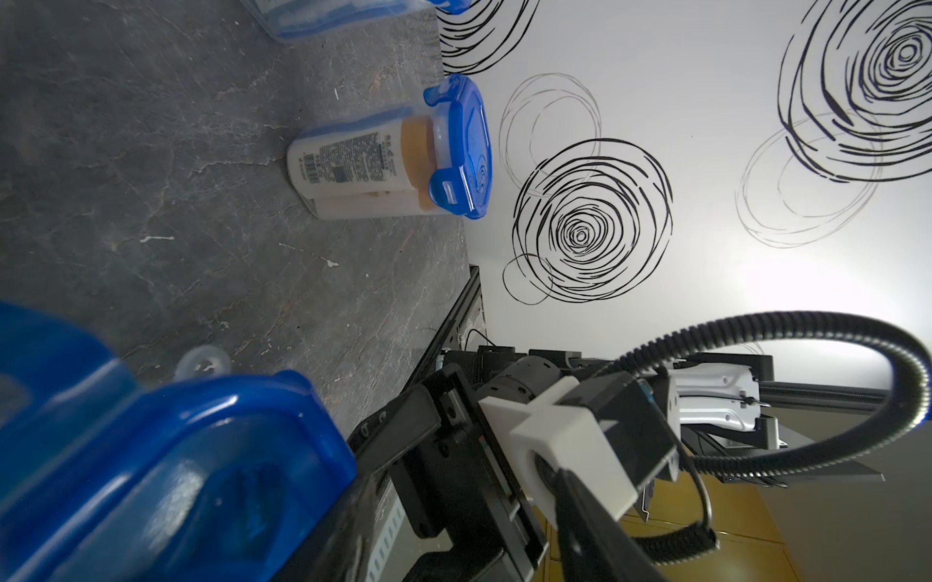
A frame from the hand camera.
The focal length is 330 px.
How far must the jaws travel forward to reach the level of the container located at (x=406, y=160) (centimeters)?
Still 17.2 centimeters.
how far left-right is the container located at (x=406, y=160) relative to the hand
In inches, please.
Looks like 1.5 inches left.
